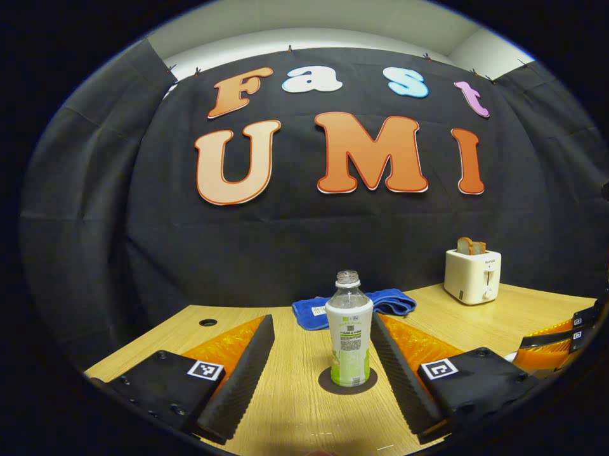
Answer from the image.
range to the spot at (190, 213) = 57.3 cm
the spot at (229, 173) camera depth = 58.2 cm
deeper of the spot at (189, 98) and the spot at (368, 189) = the spot at (189, 98)
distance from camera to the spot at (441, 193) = 54.8 cm
